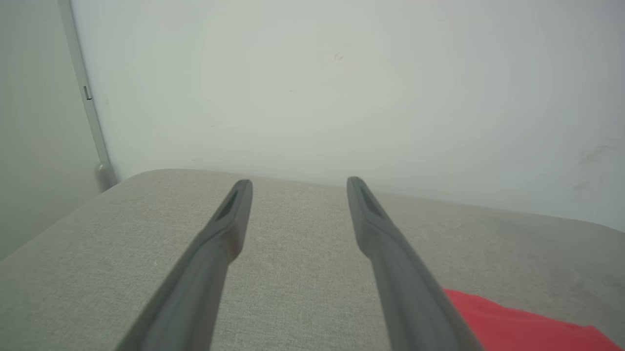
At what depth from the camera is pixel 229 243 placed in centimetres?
7.9

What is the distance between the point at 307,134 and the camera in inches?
25.95

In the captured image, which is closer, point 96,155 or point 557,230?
point 557,230

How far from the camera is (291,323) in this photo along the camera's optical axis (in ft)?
0.76

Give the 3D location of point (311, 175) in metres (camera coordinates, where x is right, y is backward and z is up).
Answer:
(0.003, -0.708, -0.029)

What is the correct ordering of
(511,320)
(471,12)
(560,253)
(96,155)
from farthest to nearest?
(96,155) > (471,12) > (560,253) > (511,320)

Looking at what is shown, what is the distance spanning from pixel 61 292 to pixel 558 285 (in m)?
0.60

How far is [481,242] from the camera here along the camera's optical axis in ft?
1.24

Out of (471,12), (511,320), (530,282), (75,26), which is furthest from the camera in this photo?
(75,26)

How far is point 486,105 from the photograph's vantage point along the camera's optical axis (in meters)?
0.59

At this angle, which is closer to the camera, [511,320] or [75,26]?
[511,320]

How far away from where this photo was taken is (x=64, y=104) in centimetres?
59.7

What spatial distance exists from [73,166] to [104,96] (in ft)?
0.70

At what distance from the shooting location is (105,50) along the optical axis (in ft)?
2.02

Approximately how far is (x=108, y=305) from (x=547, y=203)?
101.3 cm

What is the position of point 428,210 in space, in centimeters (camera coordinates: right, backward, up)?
(22.5, -45.7, -8.6)

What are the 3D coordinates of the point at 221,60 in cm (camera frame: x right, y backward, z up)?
(-22.2, -60.1, 26.4)

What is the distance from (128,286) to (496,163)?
0.82 m

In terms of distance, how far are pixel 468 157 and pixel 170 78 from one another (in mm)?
827

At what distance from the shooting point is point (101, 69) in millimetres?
635

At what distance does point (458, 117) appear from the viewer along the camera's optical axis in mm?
609

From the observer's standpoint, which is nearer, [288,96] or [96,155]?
[288,96]

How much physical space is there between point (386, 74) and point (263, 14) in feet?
1.06
